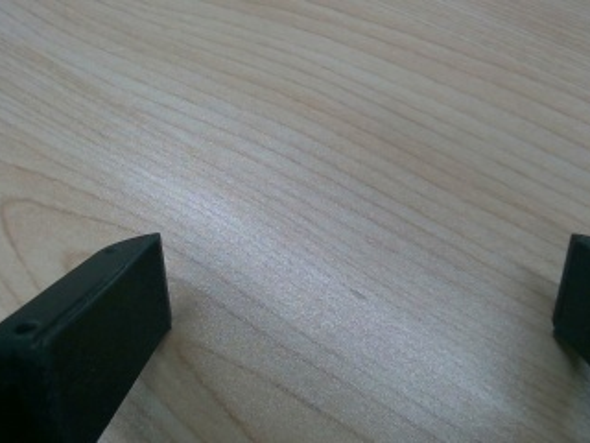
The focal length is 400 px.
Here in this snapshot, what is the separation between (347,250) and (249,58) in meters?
0.077

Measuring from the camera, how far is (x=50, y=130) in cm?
12.9

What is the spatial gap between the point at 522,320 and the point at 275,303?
0.060m

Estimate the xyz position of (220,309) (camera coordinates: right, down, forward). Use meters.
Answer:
(-0.018, 0.021, 0.100)

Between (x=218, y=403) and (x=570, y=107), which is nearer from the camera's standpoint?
(x=218, y=403)

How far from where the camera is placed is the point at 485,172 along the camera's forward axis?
0.111 m

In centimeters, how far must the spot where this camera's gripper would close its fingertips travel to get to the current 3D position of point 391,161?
2.6

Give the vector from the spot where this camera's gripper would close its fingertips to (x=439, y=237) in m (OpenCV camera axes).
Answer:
(0.021, -0.002, -0.008)

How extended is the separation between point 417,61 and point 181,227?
9.3 cm

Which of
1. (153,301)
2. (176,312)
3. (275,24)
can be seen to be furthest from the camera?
(275,24)

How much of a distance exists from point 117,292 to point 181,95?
3.29 inches

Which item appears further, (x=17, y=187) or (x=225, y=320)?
(x=17, y=187)

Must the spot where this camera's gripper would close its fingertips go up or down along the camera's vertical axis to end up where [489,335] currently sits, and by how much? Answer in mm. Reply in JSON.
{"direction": "down", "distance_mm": 21}

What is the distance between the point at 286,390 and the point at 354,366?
16 mm

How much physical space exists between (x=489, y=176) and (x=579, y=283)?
44 mm

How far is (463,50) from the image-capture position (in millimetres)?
133

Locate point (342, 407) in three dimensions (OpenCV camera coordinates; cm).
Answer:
(1.1, 4.1, 8.8)

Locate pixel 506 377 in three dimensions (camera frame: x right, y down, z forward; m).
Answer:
(0.048, 0.035, 0.087)

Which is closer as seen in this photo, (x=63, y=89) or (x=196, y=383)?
(x=196, y=383)

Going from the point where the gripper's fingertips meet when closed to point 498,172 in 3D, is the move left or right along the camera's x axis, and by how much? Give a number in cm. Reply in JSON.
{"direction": "right", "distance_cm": 4.1}

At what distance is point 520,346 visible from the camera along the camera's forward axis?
3.54 inches

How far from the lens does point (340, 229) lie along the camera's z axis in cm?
10.7

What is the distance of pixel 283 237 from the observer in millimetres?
107

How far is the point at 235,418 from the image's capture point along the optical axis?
0.089 m

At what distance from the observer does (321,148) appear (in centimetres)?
11.9

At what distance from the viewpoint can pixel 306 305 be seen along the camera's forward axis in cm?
9.8

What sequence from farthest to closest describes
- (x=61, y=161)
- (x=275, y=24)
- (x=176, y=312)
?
(x=275, y=24), (x=61, y=161), (x=176, y=312)
